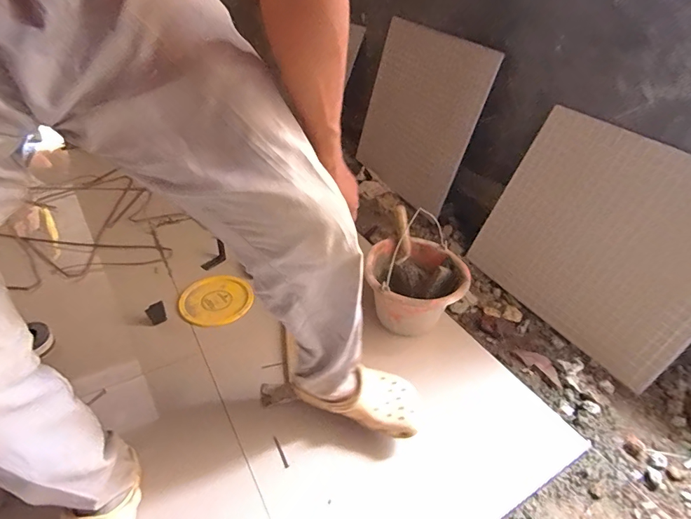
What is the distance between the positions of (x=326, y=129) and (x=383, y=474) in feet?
2.000

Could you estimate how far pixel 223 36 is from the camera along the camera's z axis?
401 mm

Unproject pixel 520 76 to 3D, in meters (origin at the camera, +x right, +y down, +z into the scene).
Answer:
(0.507, -0.531, 1.185)

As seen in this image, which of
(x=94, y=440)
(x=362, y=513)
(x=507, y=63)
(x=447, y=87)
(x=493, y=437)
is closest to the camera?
(x=94, y=440)

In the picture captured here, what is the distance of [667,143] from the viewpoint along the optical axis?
91.6cm

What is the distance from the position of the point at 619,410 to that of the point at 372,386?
0.565 meters

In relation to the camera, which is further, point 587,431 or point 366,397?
point 587,431

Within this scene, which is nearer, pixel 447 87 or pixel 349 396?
pixel 349 396

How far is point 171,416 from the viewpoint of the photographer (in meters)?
0.813

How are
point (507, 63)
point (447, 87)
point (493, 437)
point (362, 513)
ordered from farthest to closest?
point (447, 87), point (507, 63), point (493, 437), point (362, 513)

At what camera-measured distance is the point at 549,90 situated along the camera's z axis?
1139 mm

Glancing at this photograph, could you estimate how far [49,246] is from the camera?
113.2cm

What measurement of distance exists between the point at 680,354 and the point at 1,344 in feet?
4.169

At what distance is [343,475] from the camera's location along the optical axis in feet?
2.406

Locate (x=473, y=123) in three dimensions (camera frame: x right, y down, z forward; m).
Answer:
(0.428, -0.456, 1.368)

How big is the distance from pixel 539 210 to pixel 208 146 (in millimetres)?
1112

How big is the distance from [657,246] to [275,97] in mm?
1043

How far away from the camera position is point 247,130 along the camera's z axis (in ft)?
1.362

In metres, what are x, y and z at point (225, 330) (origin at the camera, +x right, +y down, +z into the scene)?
(-0.294, 0.174, 0.999)

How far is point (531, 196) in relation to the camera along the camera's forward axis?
1.266 m

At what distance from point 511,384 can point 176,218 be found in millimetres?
1076

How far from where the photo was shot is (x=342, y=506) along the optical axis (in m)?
0.688

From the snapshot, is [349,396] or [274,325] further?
[274,325]
